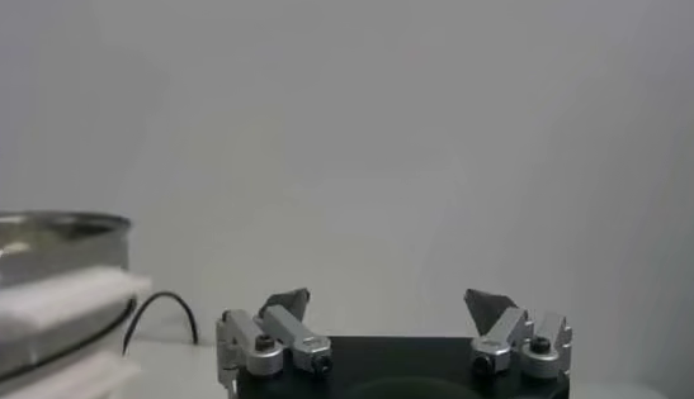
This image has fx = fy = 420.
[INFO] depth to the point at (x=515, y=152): 50.5 cm
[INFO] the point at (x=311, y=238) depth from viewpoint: 57.8 cm
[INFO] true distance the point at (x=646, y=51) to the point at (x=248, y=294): 59.7 cm
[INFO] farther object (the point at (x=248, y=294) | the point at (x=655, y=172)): the point at (x=248, y=294)
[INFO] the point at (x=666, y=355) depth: 49.2 cm
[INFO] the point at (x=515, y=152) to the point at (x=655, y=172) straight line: 16.3 cm
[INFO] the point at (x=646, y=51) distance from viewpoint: 46.0 cm
